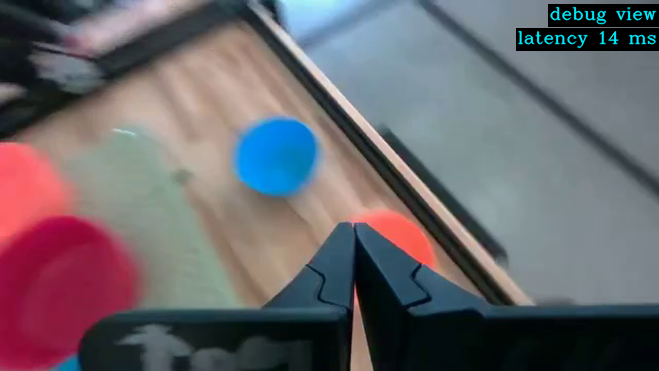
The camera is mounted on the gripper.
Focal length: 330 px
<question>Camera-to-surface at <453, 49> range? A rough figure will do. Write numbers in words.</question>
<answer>one hundred seventy centimetres</answer>
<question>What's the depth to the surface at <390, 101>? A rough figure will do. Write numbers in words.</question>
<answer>one hundred fifty-nine centimetres</answer>
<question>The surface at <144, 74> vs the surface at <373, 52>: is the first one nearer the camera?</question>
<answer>yes</answer>
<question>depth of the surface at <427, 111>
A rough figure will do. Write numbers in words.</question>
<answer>one hundred fifty-five centimetres</answer>
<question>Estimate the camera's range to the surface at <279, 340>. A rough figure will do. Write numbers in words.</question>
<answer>four centimetres</answer>
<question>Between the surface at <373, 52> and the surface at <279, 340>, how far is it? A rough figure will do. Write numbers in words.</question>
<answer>one hundred eighty-five centimetres</answer>
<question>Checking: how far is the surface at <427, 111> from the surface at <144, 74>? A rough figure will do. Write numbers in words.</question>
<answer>one hundred twenty-five centimetres</answer>
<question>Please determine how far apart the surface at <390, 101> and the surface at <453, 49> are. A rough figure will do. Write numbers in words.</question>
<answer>forty-seven centimetres</answer>
